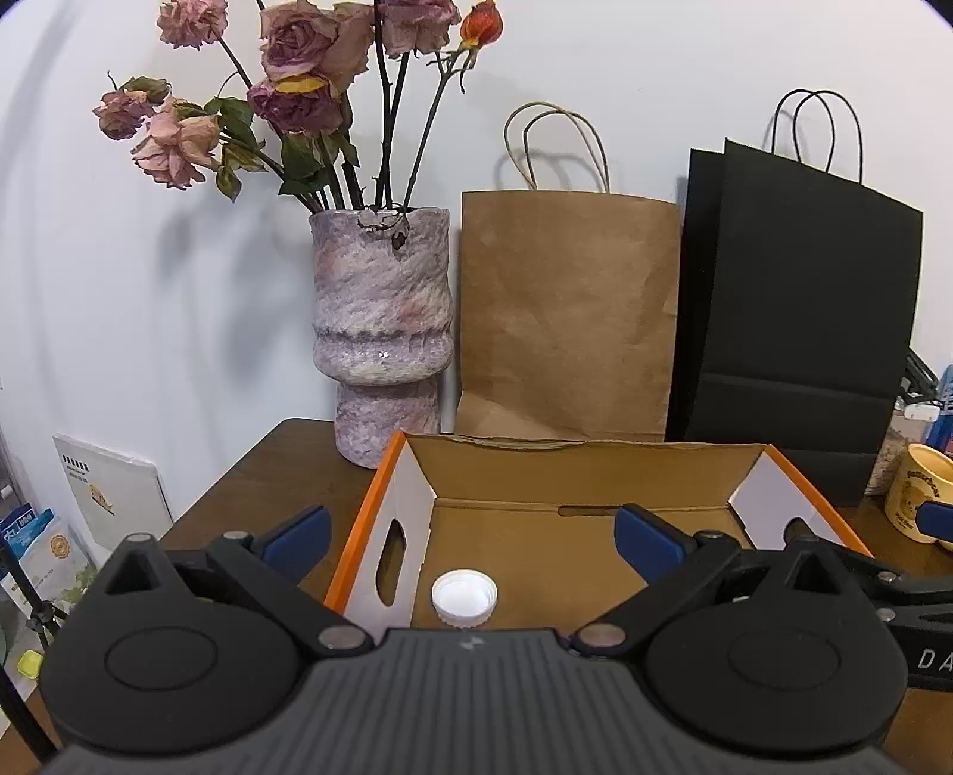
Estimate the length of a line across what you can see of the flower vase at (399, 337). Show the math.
Real size ≈ 12.3 cm
Edge pixels: (316, 340), (451, 336)
Size in pixels = sqrt((451 - 316)^2 + (340 - 336)^2) = 135 px
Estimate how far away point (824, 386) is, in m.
0.319
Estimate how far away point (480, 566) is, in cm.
30.7
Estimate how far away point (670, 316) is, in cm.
37.2
